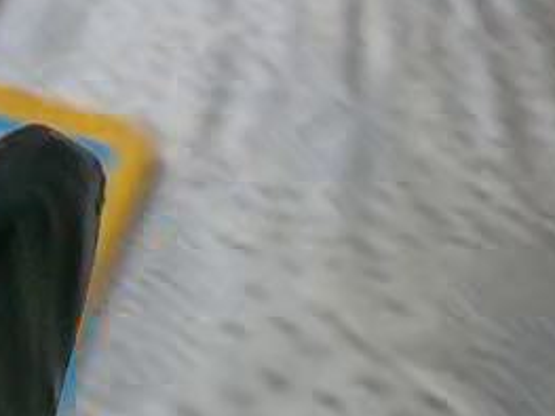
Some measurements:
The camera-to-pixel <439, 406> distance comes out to 11 inches.
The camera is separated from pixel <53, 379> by 4 inches.
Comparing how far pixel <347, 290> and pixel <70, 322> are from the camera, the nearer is pixel <70, 322>.
